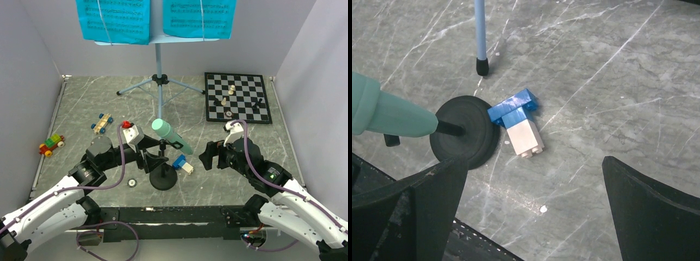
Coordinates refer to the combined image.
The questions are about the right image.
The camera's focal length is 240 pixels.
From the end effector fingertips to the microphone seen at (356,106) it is 10 cm.
